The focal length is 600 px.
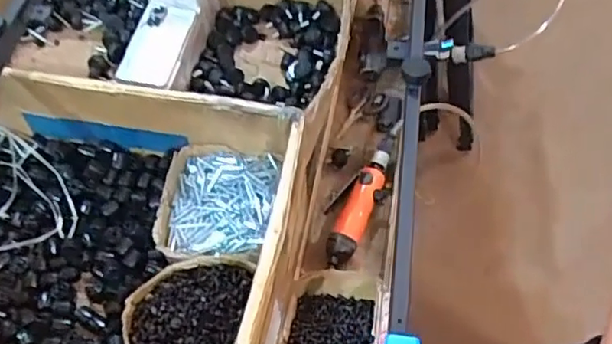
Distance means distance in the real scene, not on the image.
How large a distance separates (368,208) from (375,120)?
192 mm

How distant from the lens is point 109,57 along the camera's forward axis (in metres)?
0.997

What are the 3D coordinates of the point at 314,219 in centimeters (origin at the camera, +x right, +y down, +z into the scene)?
(1.2, 6.9, 87.2)

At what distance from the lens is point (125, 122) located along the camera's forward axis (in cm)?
78.1

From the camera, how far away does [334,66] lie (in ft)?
2.616

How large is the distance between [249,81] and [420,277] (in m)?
0.784

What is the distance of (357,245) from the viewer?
0.810 m

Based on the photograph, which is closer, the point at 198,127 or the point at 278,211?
the point at 278,211

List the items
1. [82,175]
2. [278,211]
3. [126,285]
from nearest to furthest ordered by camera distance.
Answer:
[278,211] < [126,285] < [82,175]

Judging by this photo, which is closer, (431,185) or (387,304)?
(387,304)

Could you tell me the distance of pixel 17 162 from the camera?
2.659 ft

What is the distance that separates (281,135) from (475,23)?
73.2 cm

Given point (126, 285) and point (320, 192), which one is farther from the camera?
point (320, 192)

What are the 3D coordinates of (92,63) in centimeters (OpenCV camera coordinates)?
(-34.4, -17.6, 99.0)

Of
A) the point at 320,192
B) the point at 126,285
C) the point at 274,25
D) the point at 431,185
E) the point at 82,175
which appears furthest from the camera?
the point at 431,185

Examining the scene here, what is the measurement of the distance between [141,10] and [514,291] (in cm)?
114.7

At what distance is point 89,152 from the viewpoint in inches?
32.11

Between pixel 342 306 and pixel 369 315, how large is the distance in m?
0.035

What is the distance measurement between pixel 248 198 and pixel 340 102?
0.313 meters

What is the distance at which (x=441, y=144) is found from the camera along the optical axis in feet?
5.642

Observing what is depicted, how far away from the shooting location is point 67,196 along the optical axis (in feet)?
2.615

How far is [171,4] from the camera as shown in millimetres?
967

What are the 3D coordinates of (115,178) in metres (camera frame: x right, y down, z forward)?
(-0.252, 0.008, 0.810)
